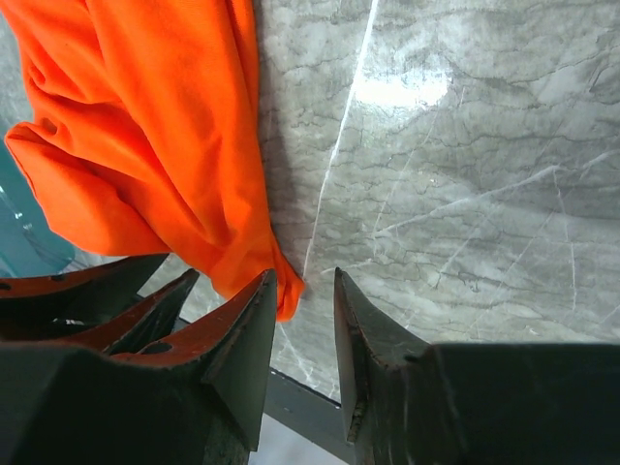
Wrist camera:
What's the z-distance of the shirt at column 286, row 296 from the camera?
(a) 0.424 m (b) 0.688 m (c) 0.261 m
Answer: (c) 0.261 m
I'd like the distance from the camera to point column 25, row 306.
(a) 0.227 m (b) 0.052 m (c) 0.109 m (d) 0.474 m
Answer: (a) 0.227 m
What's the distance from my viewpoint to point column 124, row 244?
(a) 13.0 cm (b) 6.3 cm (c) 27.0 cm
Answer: (c) 27.0 cm
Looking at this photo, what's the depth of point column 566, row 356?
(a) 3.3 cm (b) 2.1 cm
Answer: (a) 3.3 cm
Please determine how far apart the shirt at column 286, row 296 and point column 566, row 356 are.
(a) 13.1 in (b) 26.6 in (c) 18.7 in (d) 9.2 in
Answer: (d) 9.2 in
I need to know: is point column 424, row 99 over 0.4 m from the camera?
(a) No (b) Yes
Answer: (a) No
